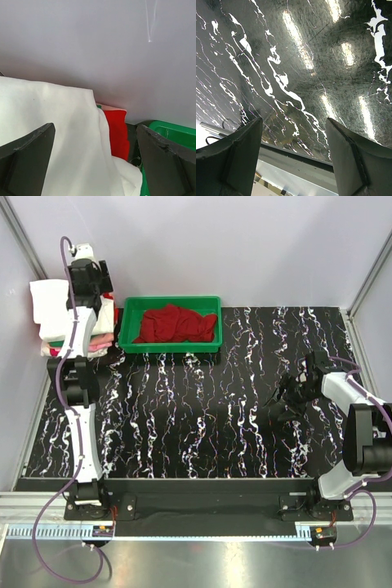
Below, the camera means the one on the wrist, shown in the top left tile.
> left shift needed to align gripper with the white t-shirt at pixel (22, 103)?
yes
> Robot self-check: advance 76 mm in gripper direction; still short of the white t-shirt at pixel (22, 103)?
no
